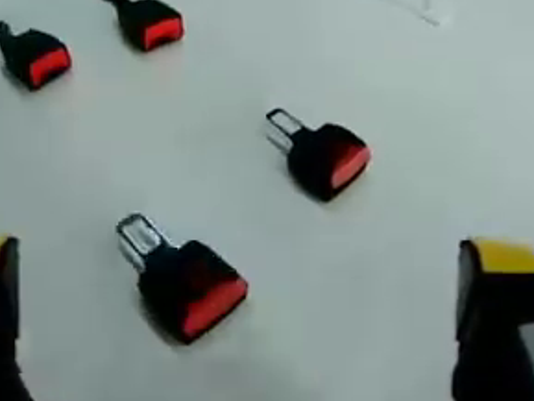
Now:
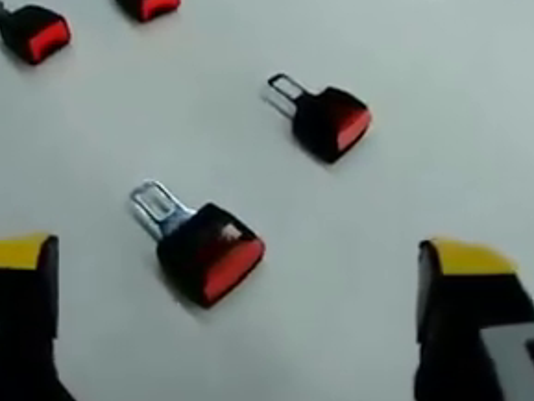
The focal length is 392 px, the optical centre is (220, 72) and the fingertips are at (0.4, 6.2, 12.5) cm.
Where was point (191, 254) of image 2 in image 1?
[172, 289]
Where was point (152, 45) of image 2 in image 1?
[153, 74]
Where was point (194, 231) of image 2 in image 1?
[177, 267]
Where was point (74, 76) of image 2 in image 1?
[74, 103]
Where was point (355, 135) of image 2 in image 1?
[352, 173]
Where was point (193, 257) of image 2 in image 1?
[174, 293]
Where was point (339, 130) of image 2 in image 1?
[335, 167]
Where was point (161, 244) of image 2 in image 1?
[143, 278]
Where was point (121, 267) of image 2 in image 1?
[105, 300]
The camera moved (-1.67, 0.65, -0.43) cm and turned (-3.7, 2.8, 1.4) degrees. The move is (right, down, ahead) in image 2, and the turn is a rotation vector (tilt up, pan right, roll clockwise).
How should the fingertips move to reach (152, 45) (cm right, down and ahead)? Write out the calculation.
Match in image 1: (153, 74)
Lens distortion: small
Corrected for the turn = (153, 74) rotated by (3.7, -2.8, -1.4) degrees = (133, 50)
Disparity in x = 133 - 152 = -19 px
Pixels from centre = 133 - 220 = -87 px
Depth = (focal length * move right - pixels from centre * move ahead) / disparity = (392 * (-1.67) - (-87) * (-0.43)) / (-19) = (-654.64 - 37.41) / (-19) = -692.05 / (-19) = 36.4 cm
Right of the camera = (x - centre x) * depth / focal length = (152 - 220) * 36.4 / 392 = -6.3 cm
Down from the camera = (y - centre y) * depth / focal length = (45 - 72) * 36.4 / 392 = -2.5 cm
From the fingertips = (right, down, depth) - fingertips = (-6.3, -2.5, 36.4) - (0.4, 6.2, 12.5) = (-6.7, -8.7, 23.9) cm
Would the fingertips close on that exact spot? no
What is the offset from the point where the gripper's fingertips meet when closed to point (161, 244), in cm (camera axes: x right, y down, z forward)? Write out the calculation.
Match in image 1: (143, 278)
Lens distortion: too large to triangulate
Depth ≈ 20.7 cm
Right of the camera ≈ -3.3 cm
Down from the camera ≈ 9.9 cm
From the fingertips = (right, down, depth) - fingertips = (-3.3, 9.9, 20.7) - (0.4, 6.2, 12.5) = (-3.7, 3.7, 8.2) cm
Would the fingertips close on that exact spot? no
